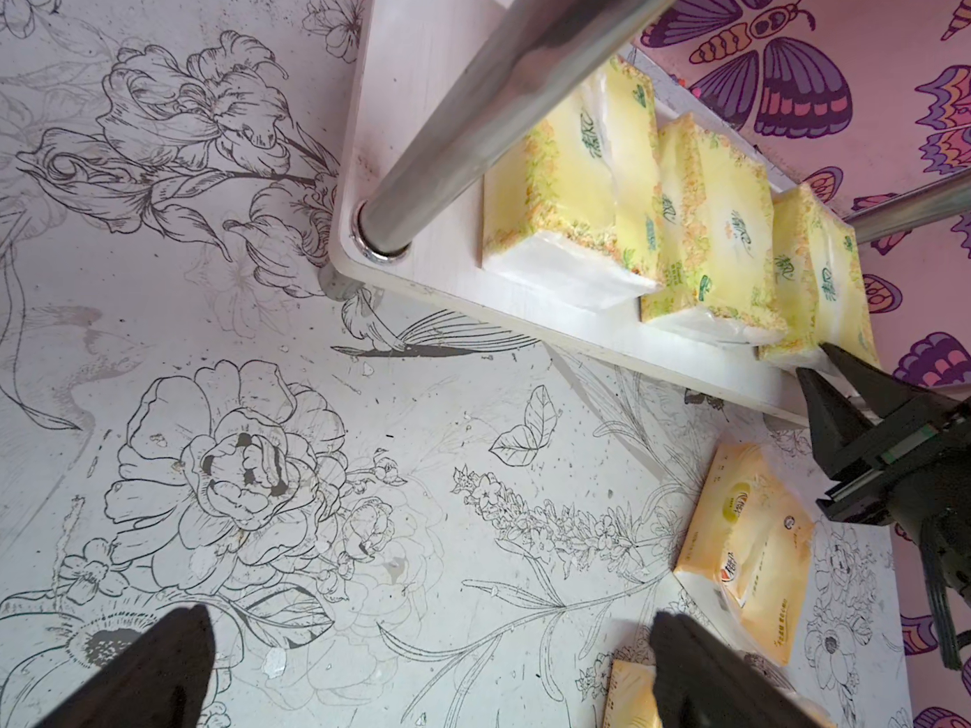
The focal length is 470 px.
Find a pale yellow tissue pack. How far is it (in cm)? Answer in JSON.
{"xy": [713, 302], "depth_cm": 28.2}
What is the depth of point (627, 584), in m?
0.34
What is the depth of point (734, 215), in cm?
30.3
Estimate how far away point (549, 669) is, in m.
0.29
